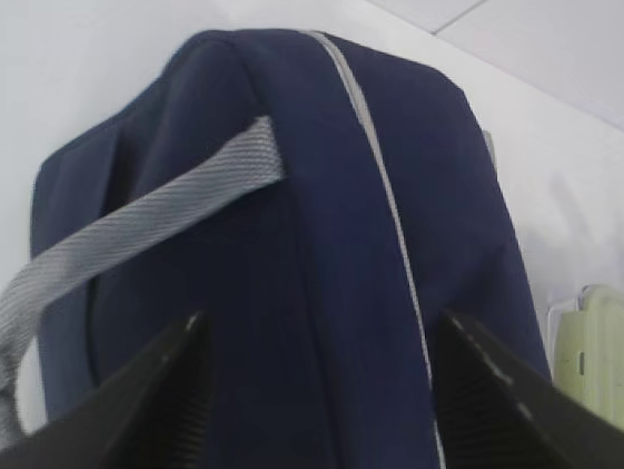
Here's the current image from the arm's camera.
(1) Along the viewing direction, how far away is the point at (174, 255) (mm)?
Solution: 173mm
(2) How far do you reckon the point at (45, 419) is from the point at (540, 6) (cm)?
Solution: 53cm
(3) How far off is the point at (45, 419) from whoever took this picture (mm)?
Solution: 294mm
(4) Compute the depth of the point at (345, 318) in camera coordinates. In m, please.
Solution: 0.15m
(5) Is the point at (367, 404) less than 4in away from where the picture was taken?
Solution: no
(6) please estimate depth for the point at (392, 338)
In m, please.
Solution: 0.15m
